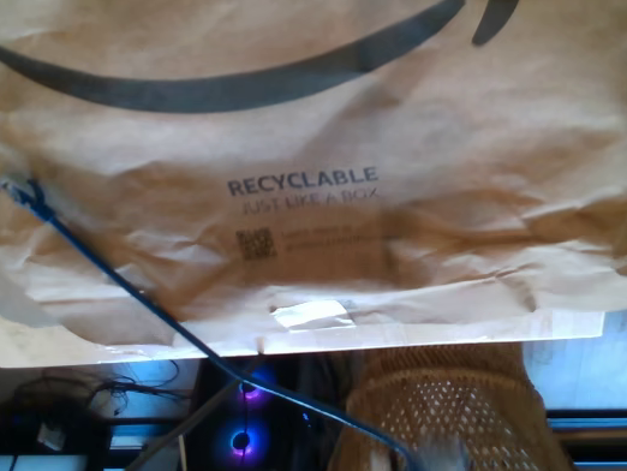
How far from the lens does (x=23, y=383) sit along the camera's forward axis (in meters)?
2.437

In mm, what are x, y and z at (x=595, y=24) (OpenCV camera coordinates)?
(132, -99, 344)

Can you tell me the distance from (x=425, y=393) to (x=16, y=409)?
1.667 meters

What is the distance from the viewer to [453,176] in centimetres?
41.9

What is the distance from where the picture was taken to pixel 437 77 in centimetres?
37.1

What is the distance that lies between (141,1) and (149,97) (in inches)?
2.33

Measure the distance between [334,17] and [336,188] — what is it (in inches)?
4.55

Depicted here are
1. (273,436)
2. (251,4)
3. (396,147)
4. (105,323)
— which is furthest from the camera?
(273,436)

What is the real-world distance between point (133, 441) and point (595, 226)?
2396mm

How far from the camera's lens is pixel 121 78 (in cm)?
38.5

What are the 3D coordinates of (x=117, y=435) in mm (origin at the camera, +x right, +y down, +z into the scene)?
(-686, 698, 2595)

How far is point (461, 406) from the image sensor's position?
1.450m

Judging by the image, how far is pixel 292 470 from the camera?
171.2 cm

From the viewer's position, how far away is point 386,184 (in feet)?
1.416

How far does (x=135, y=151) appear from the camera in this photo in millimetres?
426

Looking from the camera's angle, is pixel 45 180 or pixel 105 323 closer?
pixel 45 180

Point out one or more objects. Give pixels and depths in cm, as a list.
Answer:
- wicker basket [454,410]: 144.7 cm

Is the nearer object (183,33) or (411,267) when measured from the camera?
(183,33)
